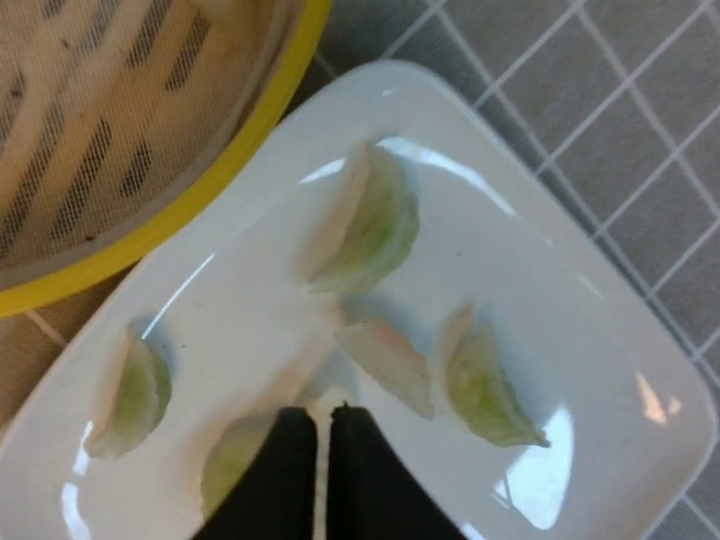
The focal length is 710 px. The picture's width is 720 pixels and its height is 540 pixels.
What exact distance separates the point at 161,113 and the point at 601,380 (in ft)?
0.709

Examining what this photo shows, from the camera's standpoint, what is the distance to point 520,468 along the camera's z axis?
0.314 m

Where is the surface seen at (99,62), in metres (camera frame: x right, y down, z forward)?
(-0.081, -0.064, 0.218)

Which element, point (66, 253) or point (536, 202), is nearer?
point (66, 253)

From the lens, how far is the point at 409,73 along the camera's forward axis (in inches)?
9.97

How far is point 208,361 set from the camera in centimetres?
26.7

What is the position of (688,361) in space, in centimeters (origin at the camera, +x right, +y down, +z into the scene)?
(13.8, 3.9, 31.3)

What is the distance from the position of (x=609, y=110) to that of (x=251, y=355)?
185 millimetres

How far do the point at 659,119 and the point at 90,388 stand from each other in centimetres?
26.3

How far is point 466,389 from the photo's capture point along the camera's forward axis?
0.293 m

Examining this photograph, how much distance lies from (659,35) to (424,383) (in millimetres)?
184

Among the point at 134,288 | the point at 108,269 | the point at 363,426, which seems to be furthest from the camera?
the point at 134,288

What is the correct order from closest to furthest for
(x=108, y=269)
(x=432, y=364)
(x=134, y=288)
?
(x=108, y=269)
(x=134, y=288)
(x=432, y=364)

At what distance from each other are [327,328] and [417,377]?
40 mm

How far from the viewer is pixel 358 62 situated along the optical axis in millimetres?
278

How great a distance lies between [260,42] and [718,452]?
29.0 cm

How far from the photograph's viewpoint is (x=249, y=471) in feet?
0.300

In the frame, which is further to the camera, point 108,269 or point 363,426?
point 108,269

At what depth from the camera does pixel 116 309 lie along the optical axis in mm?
240

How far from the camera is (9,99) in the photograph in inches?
8.27

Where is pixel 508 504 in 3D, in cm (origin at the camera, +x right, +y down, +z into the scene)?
(6.4, 10.2, 31.4)

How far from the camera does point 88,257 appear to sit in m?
0.194

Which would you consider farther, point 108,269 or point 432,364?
point 432,364
